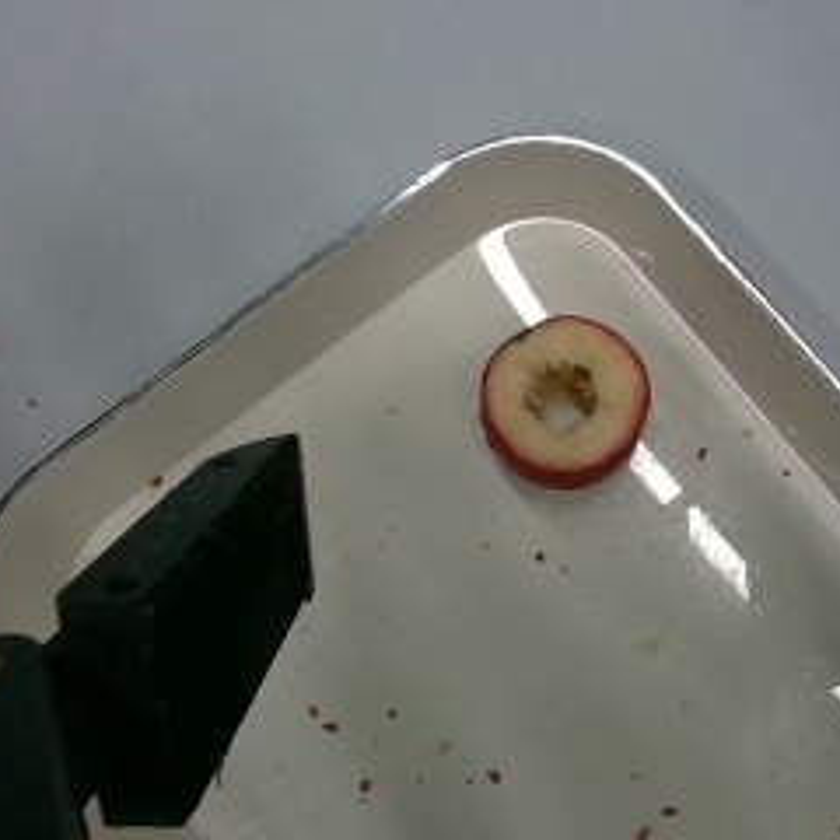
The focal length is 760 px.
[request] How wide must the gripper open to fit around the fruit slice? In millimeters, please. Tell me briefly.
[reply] 29 millimetres
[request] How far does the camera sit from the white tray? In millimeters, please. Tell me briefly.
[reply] That's 135 millimetres.
